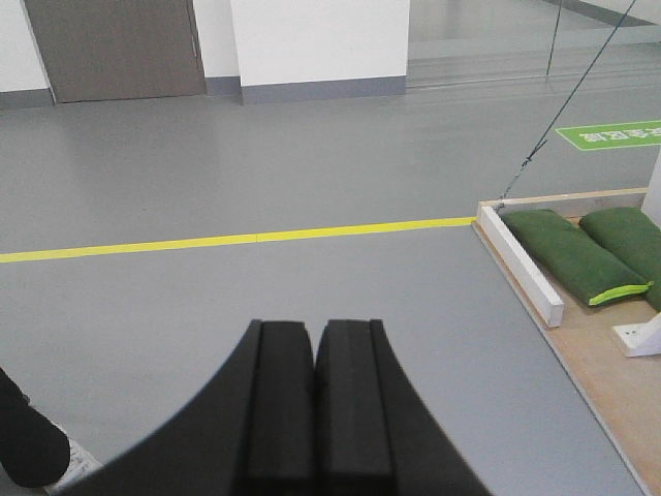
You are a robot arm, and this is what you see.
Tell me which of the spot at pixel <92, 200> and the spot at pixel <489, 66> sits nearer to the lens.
the spot at pixel <92, 200>
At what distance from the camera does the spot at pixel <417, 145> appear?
2.38 m
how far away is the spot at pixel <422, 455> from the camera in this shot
0.09 m
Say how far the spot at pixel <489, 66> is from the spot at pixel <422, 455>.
3.43 m
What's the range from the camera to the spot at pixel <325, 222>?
1.86 m
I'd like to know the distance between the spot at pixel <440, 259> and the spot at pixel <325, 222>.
0.45 m
